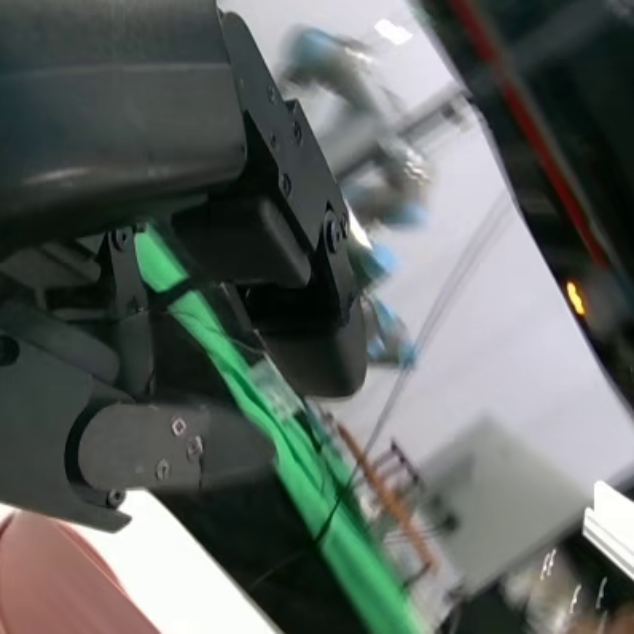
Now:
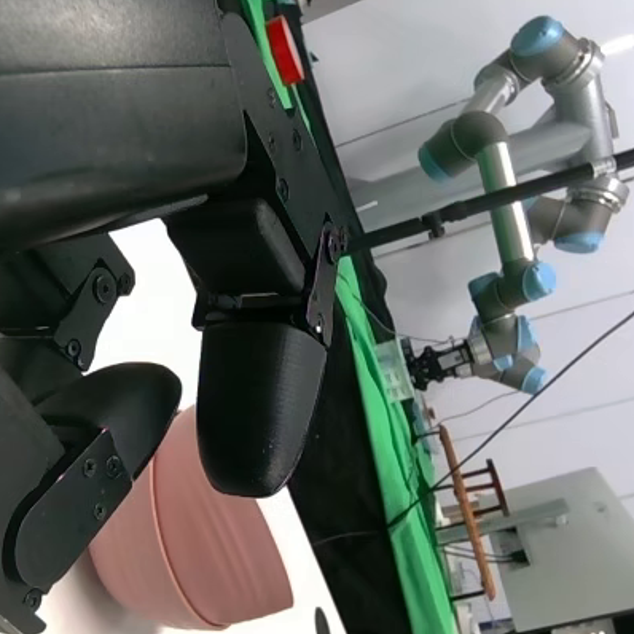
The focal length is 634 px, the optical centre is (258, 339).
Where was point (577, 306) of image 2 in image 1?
[423, 275]
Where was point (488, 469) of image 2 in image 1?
[393, 449]
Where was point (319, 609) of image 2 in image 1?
out of view
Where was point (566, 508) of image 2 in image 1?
[476, 462]
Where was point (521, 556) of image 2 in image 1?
[451, 522]
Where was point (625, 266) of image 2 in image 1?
[451, 227]
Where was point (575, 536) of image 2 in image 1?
[491, 483]
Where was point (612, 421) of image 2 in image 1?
[488, 367]
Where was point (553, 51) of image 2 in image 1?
[324, 55]
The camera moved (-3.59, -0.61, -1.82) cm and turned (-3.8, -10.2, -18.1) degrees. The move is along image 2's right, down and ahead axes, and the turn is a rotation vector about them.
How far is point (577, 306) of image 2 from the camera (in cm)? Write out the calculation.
In image 1: (423, 275)
Lens distortion: small
Without the rotation = (423, 275) rotated by (3.8, 10.2, 18.1) degrees = (570, 304)
Disparity in x = 570 − 577 = -7 px, too small to triangulate
Depth ≈ 209.1 cm
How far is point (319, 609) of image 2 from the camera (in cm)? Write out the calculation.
In image 1: out of view, so can't triangulate
Depth ≈ 71.6 cm
